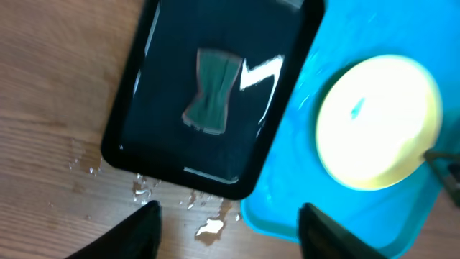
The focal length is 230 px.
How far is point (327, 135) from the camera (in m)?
0.329
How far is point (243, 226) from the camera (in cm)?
34.4
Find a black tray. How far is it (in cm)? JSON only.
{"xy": [155, 146], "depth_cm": 29.7}
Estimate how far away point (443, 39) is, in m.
0.330
